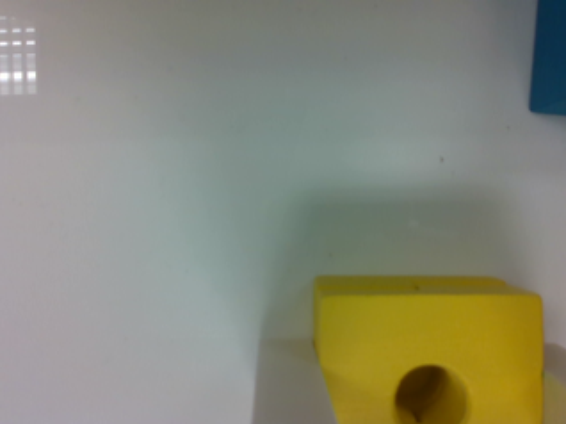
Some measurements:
Question: How do the spot at pixel (191, 380) and the spot at pixel (353, 344) compare, which is closer to the camera?
[A] the spot at pixel (191, 380) [B] the spot at pixel (353, 344)
Answer: B

Question: i need the depth for the spot at pixel (415, 216)
[A] 3.5 inches [B] 2.0 inches [C] 6.1 inches [D] 1.1 inches
Answer: C

Question: How far back from the lens is the spot at pixel (479, 220)?
[A] 9.3 inches [B] 4.0 inches [C] 6.1 inches [D] 2.7 inches
Answer: C

